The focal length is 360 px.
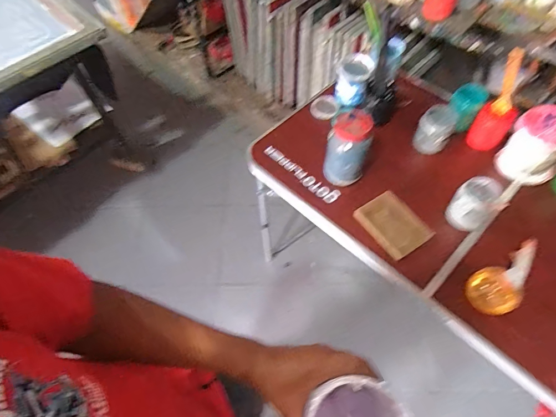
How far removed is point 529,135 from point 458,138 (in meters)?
0.17

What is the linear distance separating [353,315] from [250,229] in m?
0.58

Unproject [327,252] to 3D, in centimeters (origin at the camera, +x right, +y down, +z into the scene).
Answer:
(20.7, 18.7, 154.7)

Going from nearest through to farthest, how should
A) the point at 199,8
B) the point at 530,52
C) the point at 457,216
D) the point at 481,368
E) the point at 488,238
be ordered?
the point at 457,216
the point at 530,52
the point at 488,238
the point at 481,368
the point at 199,8

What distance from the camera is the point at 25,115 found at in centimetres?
163.8

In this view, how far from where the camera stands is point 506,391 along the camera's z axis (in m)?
1.28

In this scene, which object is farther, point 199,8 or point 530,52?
point 199,8

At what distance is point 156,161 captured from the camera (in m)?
1.88

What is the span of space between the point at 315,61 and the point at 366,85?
674mm

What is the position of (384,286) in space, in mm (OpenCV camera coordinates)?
(429, 318, 1490)

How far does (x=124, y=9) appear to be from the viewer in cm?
220.7

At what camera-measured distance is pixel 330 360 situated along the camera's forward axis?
37.1cm

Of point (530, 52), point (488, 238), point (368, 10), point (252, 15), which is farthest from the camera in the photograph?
point (252, 15)

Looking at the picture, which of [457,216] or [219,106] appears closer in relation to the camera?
[457,216]

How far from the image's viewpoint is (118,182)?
6.133 ft

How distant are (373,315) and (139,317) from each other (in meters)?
1.28

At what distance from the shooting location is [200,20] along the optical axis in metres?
1.91

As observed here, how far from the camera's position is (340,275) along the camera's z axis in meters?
1.53

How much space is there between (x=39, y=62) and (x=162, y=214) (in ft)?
3.07

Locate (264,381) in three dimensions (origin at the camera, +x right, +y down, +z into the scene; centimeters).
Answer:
(-1.5, 18.3, 38.3)

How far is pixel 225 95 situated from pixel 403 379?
63.66 inches

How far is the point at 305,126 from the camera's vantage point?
1097 mm

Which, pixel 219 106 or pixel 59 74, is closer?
pixel 59 74
